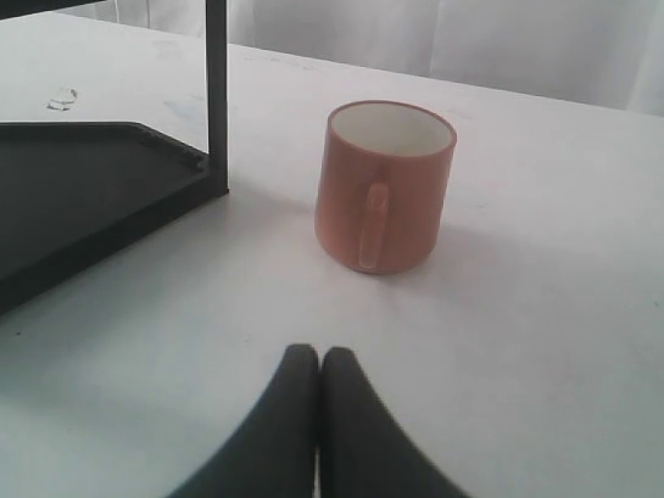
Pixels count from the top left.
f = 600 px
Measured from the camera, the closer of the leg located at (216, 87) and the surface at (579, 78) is the leg located at (216, 87).
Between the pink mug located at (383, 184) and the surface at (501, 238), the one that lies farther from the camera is the surface at (501, 238).
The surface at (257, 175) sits 49.3 centimetres from the camera.
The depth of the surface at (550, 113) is 65.2 centimetres.
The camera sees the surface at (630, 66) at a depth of 71.3 centimetres.
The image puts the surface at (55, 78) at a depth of 61.4 centimetres.
